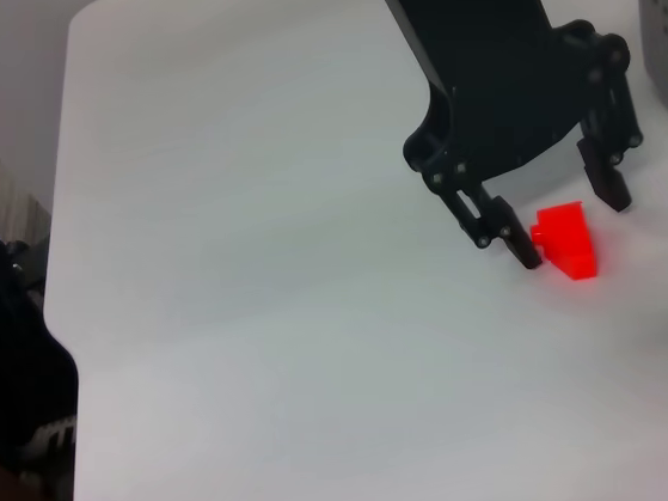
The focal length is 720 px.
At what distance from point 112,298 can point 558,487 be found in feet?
0.839

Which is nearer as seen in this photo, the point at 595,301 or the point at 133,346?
the point at 595,301

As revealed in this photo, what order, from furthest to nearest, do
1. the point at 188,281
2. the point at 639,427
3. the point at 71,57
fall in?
the point at 71,57 > the point at 188,281 > the point at 639,427

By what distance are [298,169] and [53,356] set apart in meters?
1.045

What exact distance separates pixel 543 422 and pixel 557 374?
0.070 feet

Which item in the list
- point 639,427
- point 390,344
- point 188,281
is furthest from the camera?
point 188,281

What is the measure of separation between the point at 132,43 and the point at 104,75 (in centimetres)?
4.3

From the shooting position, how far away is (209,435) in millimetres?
318

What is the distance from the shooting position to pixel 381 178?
0.392 meters

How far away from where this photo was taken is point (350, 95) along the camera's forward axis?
17.85 inches

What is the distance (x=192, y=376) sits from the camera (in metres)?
0.344

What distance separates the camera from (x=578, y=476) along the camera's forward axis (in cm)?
25.2

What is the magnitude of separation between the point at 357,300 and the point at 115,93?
313 millimetres

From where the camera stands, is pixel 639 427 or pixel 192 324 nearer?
pixel 639 427

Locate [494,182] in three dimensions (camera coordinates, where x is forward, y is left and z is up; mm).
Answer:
(362, -80, 34)

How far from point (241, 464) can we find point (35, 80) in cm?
59.3

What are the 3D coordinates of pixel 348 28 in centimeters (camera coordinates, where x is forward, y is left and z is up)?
(50.6, -1.0, 15.4)

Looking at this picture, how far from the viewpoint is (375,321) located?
32.9 centimetres

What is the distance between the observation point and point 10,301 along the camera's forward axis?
48.55 inches

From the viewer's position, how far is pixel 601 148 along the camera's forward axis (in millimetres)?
298

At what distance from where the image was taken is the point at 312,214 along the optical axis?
0.392 metres

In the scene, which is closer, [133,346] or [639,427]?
[639,427]

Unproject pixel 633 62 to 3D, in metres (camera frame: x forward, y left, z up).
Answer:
(0.384, -0.158, 0.099)
